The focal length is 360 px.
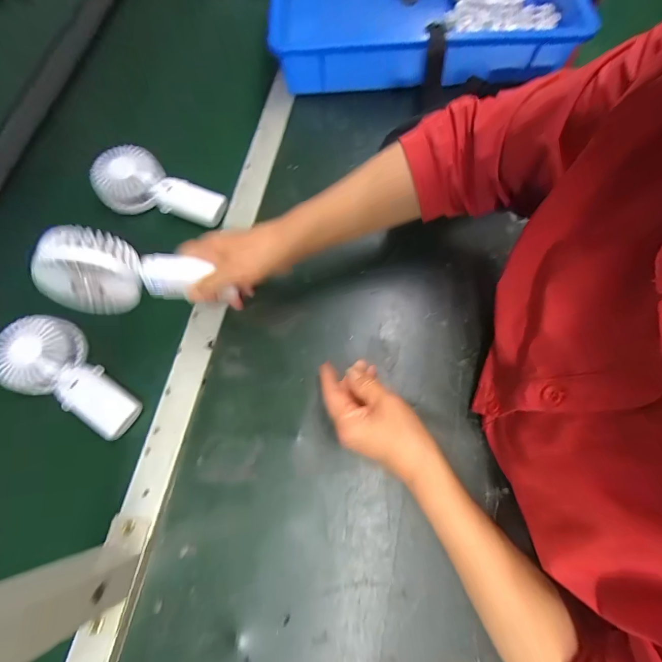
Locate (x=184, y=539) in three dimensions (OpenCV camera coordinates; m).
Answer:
(-0.151, 0.214, 0.366)

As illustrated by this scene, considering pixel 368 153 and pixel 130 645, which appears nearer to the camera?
pixel 130 645

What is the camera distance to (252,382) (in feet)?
1.367

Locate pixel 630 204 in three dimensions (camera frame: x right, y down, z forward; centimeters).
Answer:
(16.7, -7.0, 19.8)

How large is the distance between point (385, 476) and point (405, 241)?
11.03 inches

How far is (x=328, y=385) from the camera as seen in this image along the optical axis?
360 mm

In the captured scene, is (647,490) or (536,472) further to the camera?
(536,472)

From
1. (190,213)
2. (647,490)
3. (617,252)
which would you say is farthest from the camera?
(190,213)

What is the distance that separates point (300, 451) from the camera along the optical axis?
38.8 cm

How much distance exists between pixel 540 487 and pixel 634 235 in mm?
172

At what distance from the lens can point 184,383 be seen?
0.418 metres

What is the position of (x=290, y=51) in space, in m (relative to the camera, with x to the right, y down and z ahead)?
(-0.055, -0.378, 0.480)

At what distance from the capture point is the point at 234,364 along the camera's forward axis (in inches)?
16.57

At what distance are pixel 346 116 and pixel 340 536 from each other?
56.6 cm

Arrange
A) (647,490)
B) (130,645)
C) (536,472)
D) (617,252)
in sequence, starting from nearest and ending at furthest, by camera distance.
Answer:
(647,490), (617,252), (536,472), (130,645)

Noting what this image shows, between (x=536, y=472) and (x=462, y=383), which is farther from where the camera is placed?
(x=462, y=383)

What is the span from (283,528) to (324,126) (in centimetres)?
54.0

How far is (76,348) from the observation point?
1.420 ft

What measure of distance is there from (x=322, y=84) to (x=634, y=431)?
0.568 m

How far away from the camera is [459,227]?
17.95 inches

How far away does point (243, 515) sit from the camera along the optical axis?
367mm

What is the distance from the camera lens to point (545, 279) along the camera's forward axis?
0.869 ft

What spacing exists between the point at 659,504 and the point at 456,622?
25.1cm
